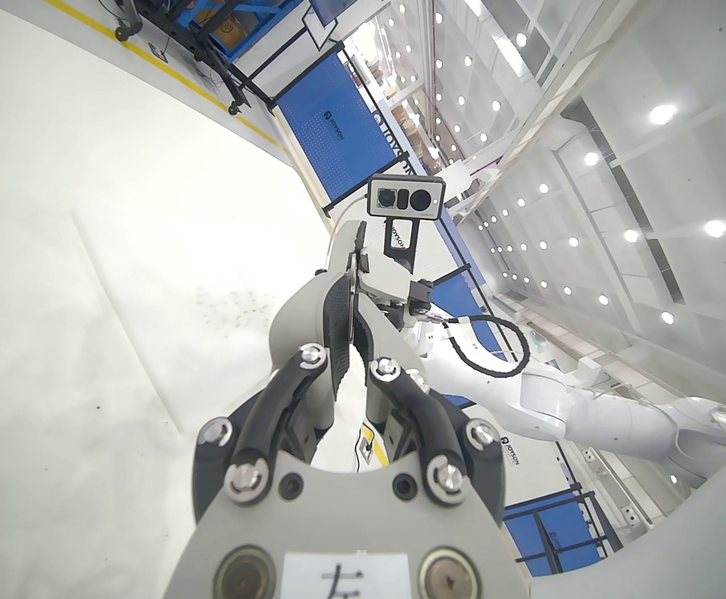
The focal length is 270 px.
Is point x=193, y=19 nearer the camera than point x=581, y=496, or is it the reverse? point x=581, y=496
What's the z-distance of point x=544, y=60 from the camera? approximately 3.65m
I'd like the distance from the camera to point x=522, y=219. approximately 6.48m
